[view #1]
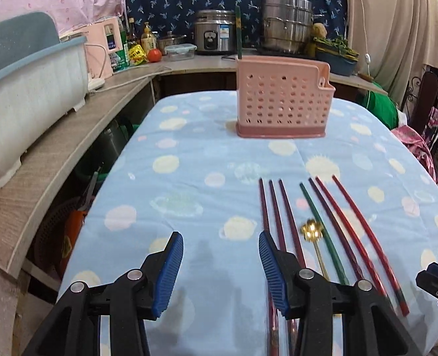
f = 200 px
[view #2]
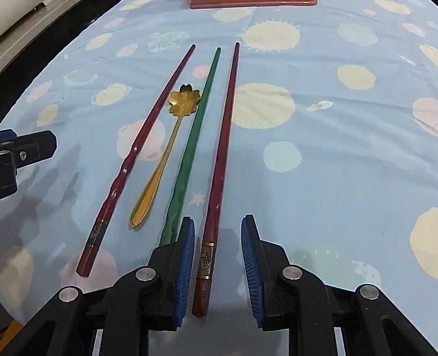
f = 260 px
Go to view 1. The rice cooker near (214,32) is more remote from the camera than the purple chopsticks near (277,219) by 590 millimeters.
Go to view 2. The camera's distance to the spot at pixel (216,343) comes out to 111 millimeters.
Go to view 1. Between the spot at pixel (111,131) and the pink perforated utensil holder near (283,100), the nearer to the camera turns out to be the pink perforated utensil holder near (283,100).
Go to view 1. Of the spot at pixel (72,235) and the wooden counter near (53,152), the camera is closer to the wooden counter near (53,152).
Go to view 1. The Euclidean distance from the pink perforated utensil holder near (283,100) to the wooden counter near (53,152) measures 407 millimeters.
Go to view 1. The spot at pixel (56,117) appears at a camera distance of 320 millimeters.
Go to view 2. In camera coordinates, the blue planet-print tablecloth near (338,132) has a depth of 162 millimeters.
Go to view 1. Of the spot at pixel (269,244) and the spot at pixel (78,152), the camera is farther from the spot at pixel (78,152).
